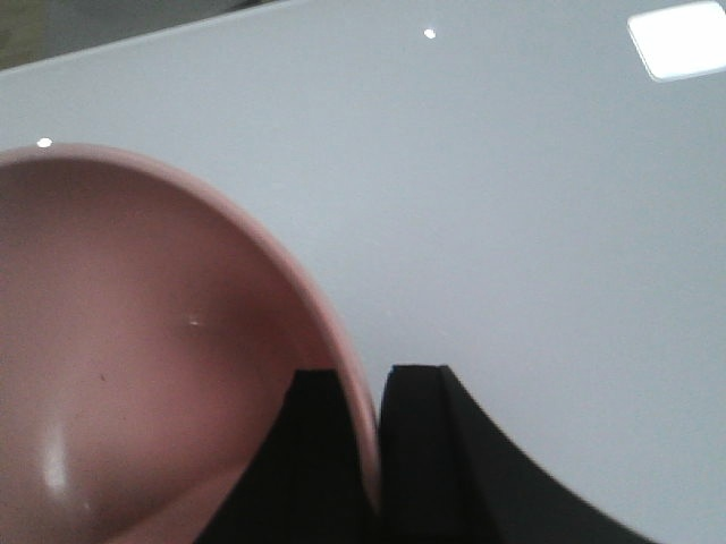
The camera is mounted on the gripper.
Could you estimate how much farther the spot at (473,26) is from the camera than the spot at (717,175)?
A) 1.0in
B) 4.6in
C) 0.5in
D) 2.2in
B)
How far back from the lens is the spot at (664,268)?
A) 13.1in
B) 28.2in
A)
how far the spot at (574,255) from the spot at (717,175)
A) 2.8in
B) 4.2in
B)
From the camera's viewpoint, is the spot at (165,239) closer in than the spot at (574,255)?
A) Yes
B) No
A)
Pick the nearer of the spot at (207,94) and the spot at (137,367).
A) the spot at (207,94)
B) the spot at (137,367)
B)
